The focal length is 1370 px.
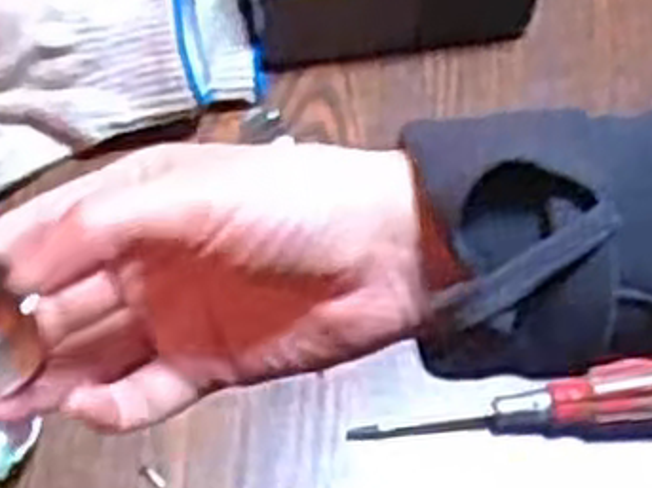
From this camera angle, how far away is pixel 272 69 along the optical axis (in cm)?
63.1

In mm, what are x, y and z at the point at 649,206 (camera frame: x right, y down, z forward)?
(79, -9, 350)

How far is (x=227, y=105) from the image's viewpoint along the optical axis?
0.617 m

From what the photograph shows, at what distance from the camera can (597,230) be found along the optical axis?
34.7 centimetres

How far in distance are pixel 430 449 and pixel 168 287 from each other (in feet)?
0.694

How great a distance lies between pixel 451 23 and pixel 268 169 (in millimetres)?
306

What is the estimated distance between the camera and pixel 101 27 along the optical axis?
0.602 metres

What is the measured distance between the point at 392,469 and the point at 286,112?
0.571 ft

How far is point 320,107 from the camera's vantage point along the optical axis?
63.2cm

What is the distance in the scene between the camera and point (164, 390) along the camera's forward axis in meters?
0.373

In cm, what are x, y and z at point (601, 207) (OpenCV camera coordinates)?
(6.7, -0.9, 34.8)

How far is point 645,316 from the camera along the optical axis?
1.181ft

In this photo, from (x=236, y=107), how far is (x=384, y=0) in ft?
0.264

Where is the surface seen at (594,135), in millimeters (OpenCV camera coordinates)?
(68, -28, 363)

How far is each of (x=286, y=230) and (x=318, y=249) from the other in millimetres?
11

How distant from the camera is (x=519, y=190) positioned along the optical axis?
35.1 centimetres

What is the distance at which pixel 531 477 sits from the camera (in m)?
0.560
